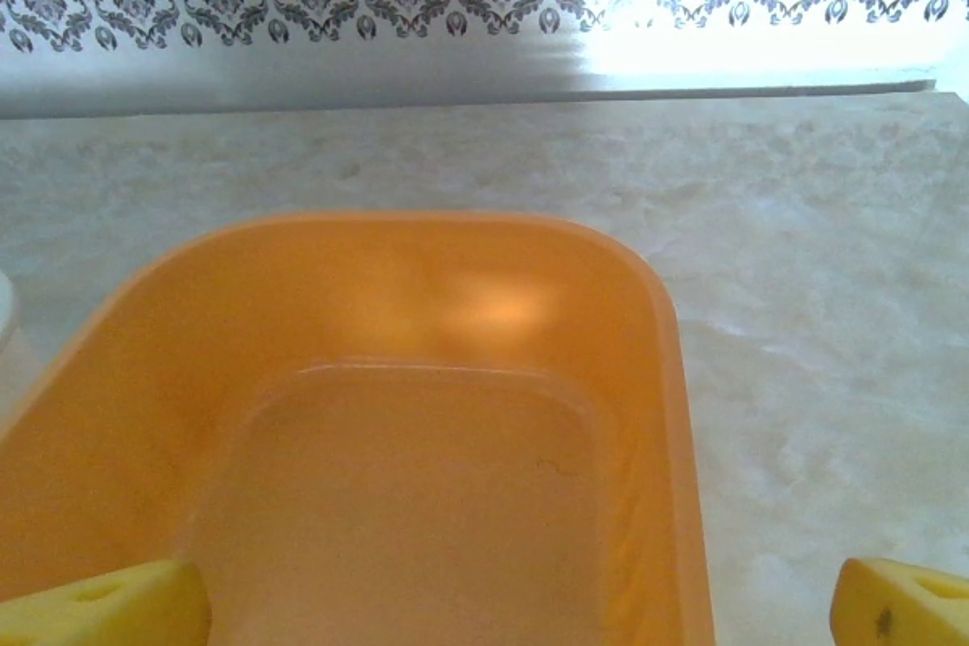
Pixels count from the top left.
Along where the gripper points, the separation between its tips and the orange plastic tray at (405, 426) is 12.3 cm.
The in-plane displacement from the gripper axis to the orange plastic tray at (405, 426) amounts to 4.0 cm to the left and 5.0 cm down.
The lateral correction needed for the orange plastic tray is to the left.
